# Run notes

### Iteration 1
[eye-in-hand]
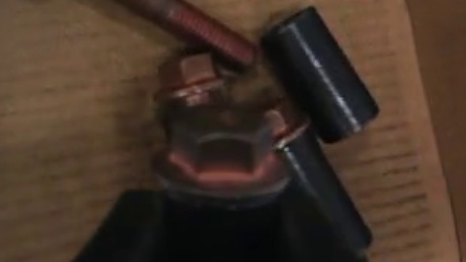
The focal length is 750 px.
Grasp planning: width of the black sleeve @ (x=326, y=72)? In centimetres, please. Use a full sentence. The span of the black sleeve @ (x=326, y=72) from edge to edge is 1.7 centimetres.

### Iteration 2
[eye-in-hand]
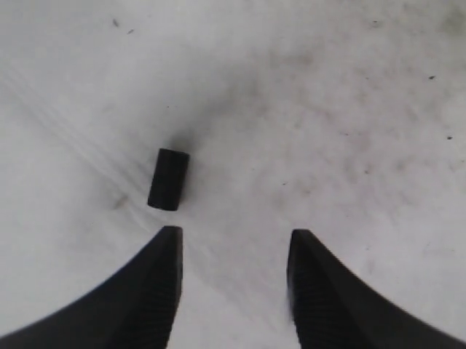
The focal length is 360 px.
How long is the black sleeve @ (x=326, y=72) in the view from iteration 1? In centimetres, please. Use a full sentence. In real life, the black sleeve @ (x=326, y=72) in the view from iteration 1 is about 3.4 centimetres long.

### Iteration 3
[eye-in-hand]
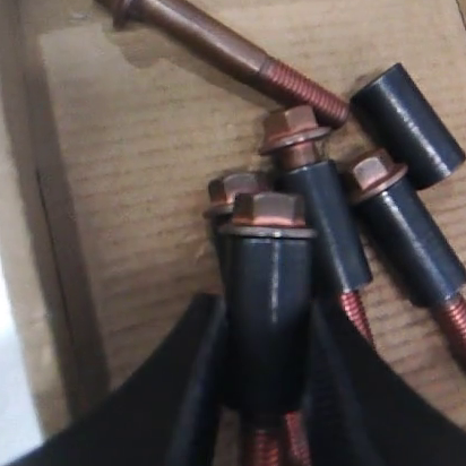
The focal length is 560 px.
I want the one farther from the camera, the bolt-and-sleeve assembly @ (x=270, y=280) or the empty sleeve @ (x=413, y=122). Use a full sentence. When the bolt-and-sleeve assembly @ (x=270, y=280) and the empty sleeve @ (x=413, y=122) are compared by camera distance, the farther is the empty sleeve.
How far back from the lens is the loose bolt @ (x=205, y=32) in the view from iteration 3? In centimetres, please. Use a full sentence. The loose bolt @ (x=205, y=32) in the view from iteration 3 sits 13.7 centimetres from the camera.
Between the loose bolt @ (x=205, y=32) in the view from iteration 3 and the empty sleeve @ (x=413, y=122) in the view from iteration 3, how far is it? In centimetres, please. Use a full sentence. The segment joining the empty sleeve @ (x=413, y=122) in the view from iteration 3 and the loose bolt @ (x=205, y=32) in the view from iteration 3 has a length of 5.8 centimetres.
